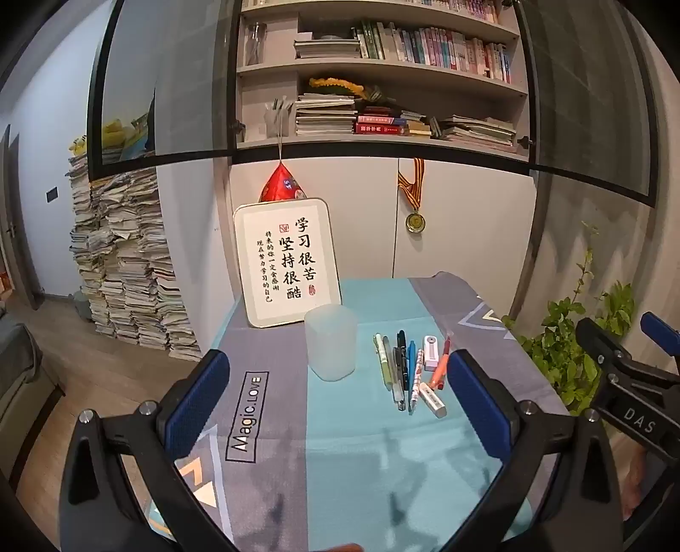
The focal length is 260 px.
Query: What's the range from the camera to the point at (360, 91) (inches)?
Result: ~27.9 inches
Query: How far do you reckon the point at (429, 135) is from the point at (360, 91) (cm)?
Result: ~27.6 centimeters
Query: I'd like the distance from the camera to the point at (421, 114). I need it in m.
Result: ~0.813 meters
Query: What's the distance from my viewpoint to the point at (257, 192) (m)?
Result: ~0.746 meters
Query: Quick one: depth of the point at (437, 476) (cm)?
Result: ~22.1 centimeters
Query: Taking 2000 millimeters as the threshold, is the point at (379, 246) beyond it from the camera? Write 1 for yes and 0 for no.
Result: 0
